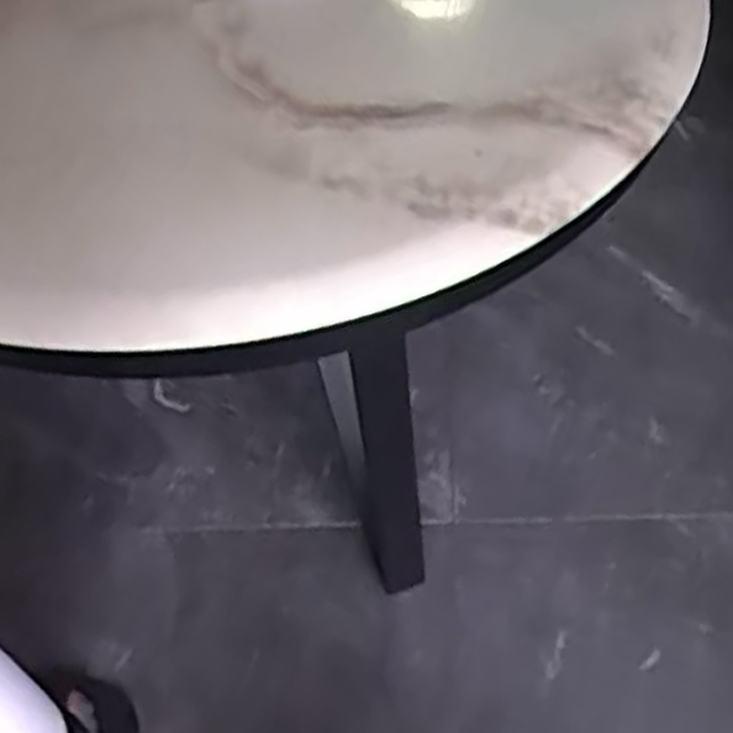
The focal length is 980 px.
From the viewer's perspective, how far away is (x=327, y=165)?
72.2 centimetres

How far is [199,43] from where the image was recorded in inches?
32.88

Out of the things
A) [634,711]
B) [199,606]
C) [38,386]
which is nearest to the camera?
[634,711]

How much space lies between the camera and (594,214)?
682 millimetres

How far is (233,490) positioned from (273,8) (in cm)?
51.7

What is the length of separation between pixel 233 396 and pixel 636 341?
1.576 ft

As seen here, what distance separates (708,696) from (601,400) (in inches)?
13.29

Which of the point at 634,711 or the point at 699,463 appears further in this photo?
the point at 699,463

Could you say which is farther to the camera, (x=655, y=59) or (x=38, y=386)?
(x=38, y=386)

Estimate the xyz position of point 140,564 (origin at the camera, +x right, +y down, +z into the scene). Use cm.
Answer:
(-23.9, 20.9, 106.5)

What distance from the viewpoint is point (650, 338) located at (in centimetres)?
115.3

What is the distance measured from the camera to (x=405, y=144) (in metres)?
0.73

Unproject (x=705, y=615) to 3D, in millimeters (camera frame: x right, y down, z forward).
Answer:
(329, 241, 953)

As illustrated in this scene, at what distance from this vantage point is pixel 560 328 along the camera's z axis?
3.883 ft

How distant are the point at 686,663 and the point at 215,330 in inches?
22.59

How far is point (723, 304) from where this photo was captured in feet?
4.08

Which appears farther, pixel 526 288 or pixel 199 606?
pixel 526 288

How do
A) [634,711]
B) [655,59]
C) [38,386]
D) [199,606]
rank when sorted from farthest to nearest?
[38,386] > [199,606] > [634,711] > [655,59]

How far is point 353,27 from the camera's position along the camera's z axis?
1.08 m

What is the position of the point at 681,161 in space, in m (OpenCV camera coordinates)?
(0.433, -0.282, 1.307)

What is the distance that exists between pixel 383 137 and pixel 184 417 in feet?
1.77

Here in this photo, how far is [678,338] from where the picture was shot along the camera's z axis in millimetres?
1151

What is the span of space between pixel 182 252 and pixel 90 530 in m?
0.51
